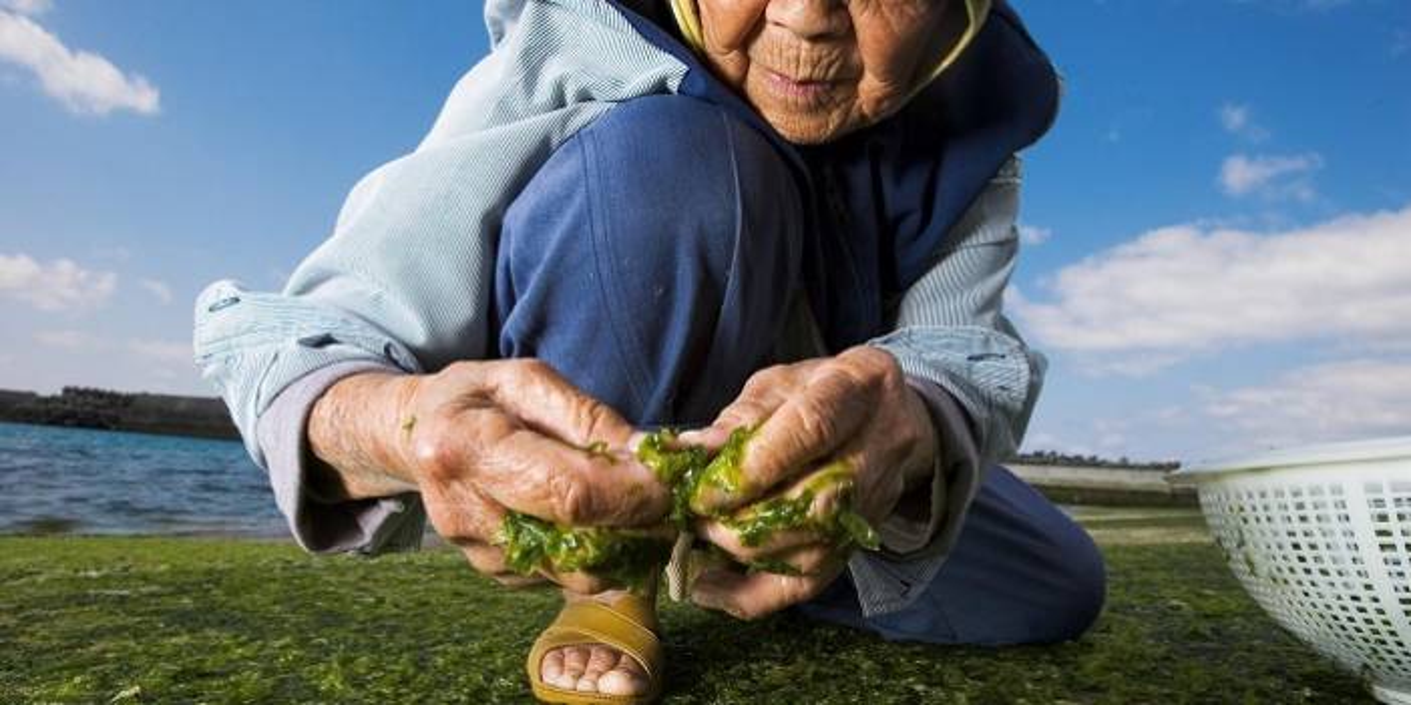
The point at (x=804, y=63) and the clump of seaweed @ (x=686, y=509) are 12.3 inches apart.
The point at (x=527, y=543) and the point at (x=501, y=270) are 10.2 inches apart.
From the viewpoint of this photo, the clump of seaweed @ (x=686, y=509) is 21.7 inches away.
